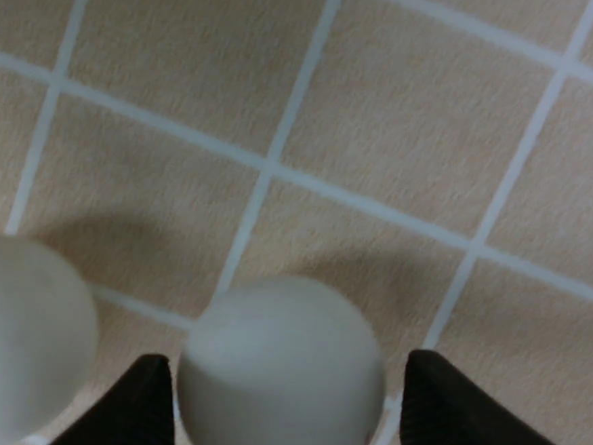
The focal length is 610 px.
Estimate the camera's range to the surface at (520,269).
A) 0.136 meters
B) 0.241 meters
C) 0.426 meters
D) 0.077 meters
A) 0.136 meters
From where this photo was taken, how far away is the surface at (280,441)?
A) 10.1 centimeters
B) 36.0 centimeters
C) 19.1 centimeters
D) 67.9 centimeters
A) 10.1 centimeters
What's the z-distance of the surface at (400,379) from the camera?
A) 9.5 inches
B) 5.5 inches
B) 5.5 inches
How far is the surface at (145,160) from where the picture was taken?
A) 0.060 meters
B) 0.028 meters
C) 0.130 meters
C) 0.130 meters
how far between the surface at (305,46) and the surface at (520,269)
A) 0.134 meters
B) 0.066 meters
B) 0.066 meters
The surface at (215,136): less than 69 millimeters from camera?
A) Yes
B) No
B) No
